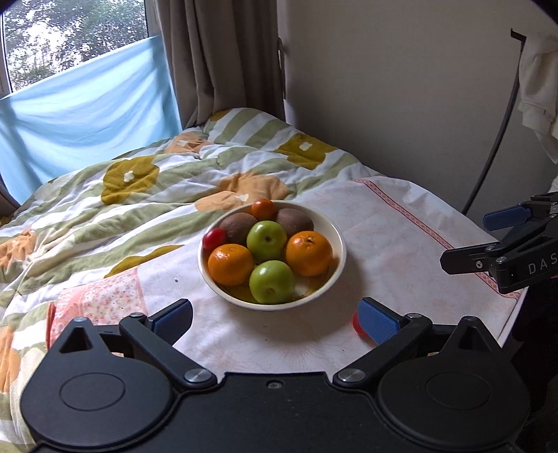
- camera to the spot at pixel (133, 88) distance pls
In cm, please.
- The spot at pixel (133, 88) sits about 109.1 cm away.
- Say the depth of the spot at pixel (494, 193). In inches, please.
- Roughly 25.4 in from the viewpoint.
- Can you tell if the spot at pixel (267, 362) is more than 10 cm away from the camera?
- Yes.
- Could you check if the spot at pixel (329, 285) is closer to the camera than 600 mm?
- Yes.
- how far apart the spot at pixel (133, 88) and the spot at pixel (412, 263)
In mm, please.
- Roughly 1512 mm in a straight line.
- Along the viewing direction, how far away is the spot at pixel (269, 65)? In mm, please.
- 1215 mm, roughly.
